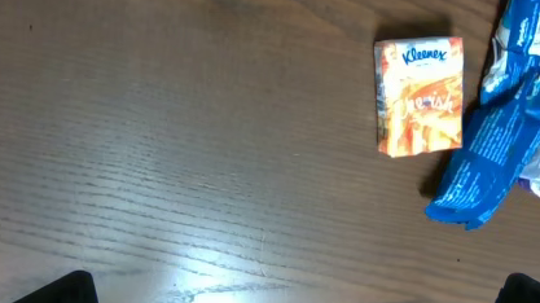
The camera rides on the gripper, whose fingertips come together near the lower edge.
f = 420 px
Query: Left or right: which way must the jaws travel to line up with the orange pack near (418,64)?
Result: right
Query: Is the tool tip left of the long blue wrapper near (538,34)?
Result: yep
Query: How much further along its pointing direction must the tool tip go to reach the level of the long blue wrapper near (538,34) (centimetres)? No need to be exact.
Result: about 20 cm
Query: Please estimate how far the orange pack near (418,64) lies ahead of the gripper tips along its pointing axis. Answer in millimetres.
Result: about 185 mm
